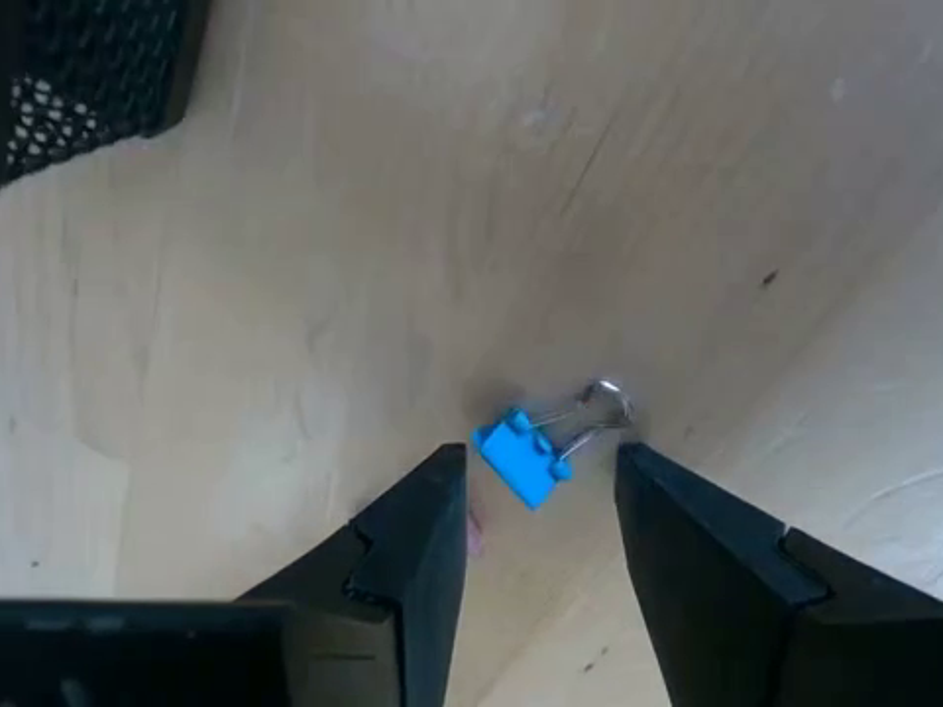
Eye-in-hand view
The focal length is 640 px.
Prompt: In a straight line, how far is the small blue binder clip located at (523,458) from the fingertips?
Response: around 0.4 in

